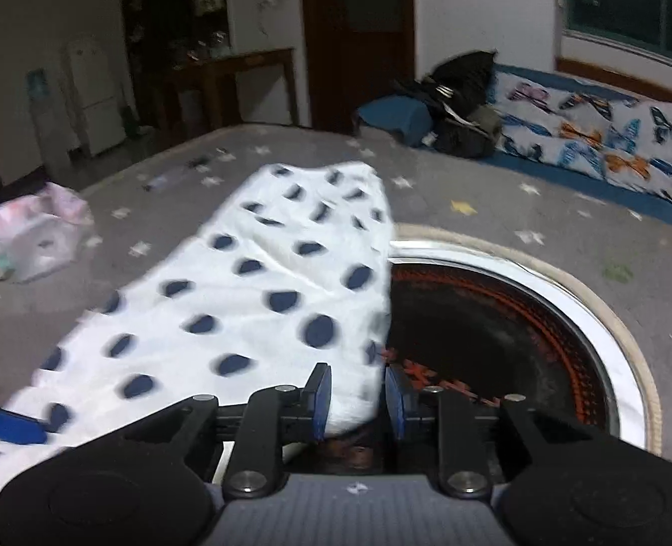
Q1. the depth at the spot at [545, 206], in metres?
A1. 0.342 metres

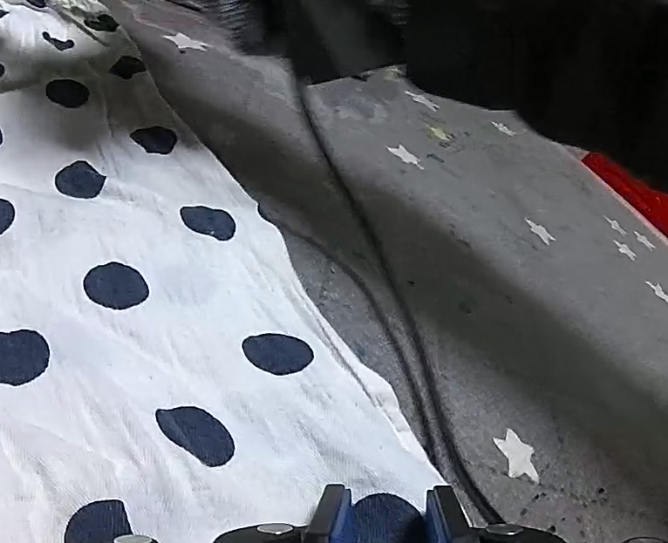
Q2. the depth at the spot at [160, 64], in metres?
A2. 0.329 metres

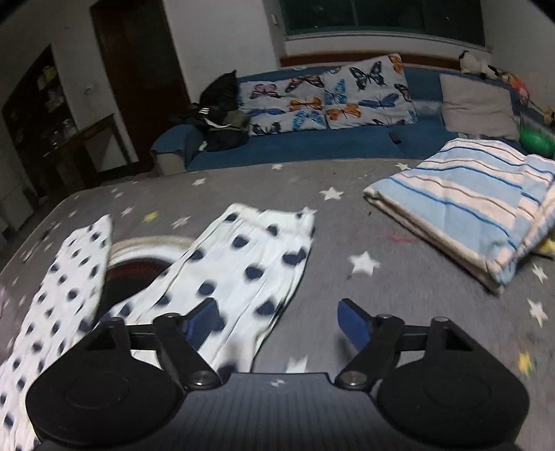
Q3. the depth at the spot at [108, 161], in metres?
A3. 2.483 metres

